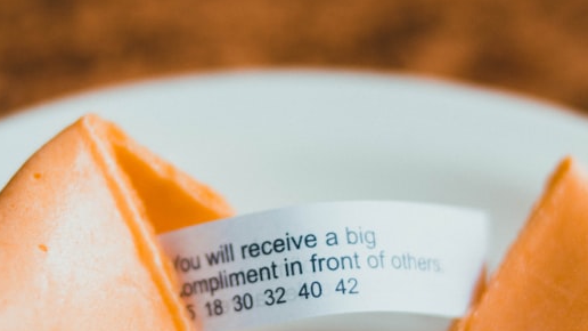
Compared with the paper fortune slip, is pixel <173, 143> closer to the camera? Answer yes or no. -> no
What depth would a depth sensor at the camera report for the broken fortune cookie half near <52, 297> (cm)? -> about 15.2 centimeters
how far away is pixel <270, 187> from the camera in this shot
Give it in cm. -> about 19.4 centimeters
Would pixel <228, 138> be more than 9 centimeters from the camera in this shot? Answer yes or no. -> yes
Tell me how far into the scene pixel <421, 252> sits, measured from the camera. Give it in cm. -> about 16.5 centimeters
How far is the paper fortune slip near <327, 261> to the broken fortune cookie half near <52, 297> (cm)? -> about 3.2 centimeters
